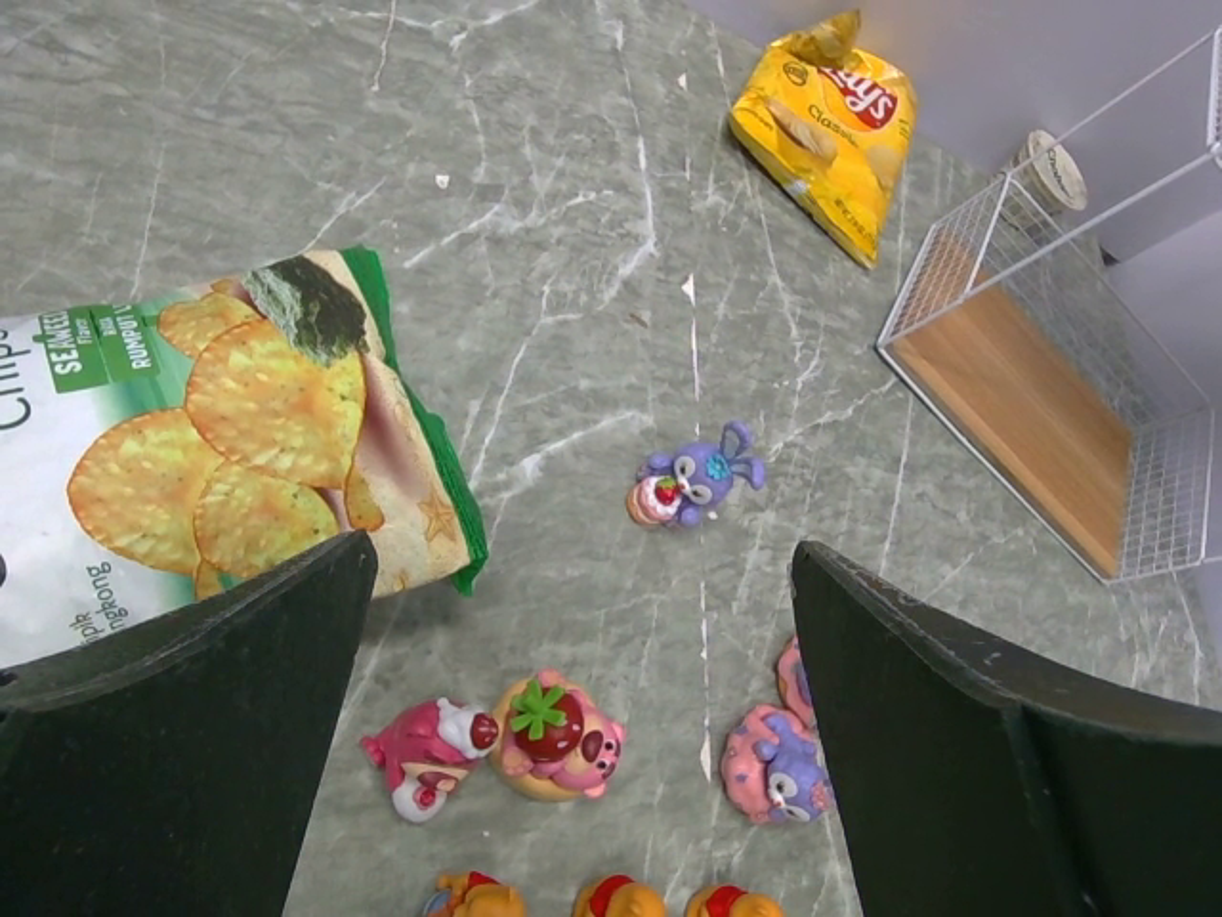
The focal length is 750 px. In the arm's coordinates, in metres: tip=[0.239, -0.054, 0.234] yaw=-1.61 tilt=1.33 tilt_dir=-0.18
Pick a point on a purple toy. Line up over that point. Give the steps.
Purple toy: at (680, 486)
Spot straight below the gripper: (345, 680)
Error right in the picture ≈ 0.155 m
Error up in the picture ≈ 0.111 m
Picture right, in the arm's axes = (cos(yaw), sin(yaw)) = (cos(-1.61), sin(-1.61)) = (-0.039, -0.999)
Picture up, in the arm's axes = (-sin(yaw), cos(yaw)) = (0.999, -0.039)
Move = error right · picture right + error up · picture up = 0.155 · (-0.039, -0.999) + 0.111 · (0.999, -0.039) = (0.105, -0.159) m
Target = tip + move = (0.239, -0.054) + (0.105, -0.159) = (0.344, -0.213) m
Distance to move = √(0.105² + (-0.159)²) = 0.191 m
Lined up before moving (within 0.02 m)? 0.191 ≥ 0.02, so no
